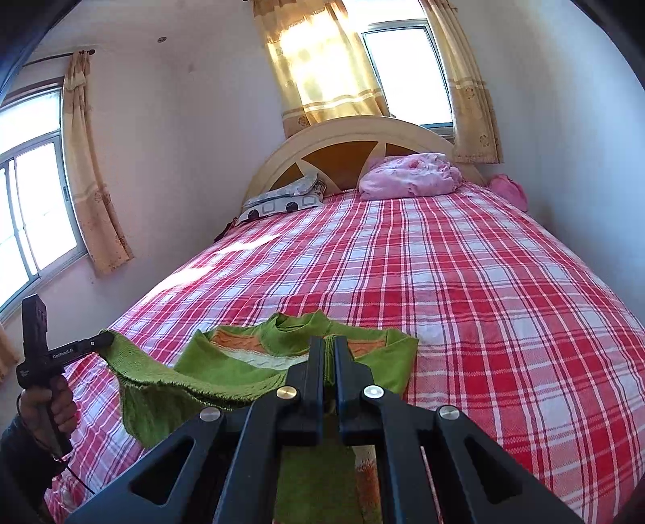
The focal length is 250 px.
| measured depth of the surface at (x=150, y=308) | 735 mm. |
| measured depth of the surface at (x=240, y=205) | 2020 mm. |
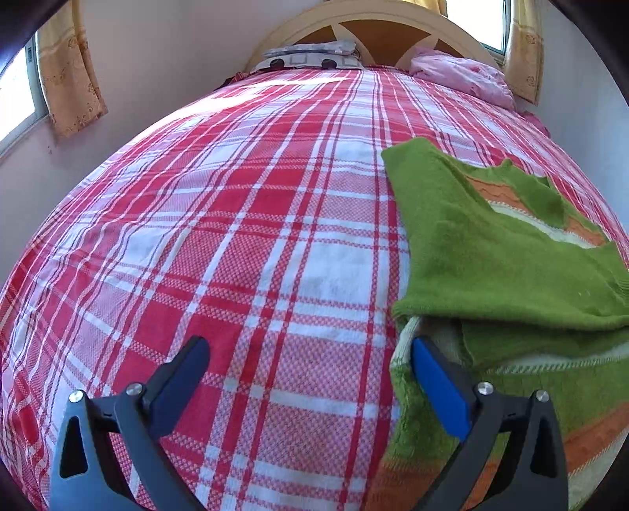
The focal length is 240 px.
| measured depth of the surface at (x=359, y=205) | 186 mm. |
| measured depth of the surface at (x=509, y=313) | 95 mm. |
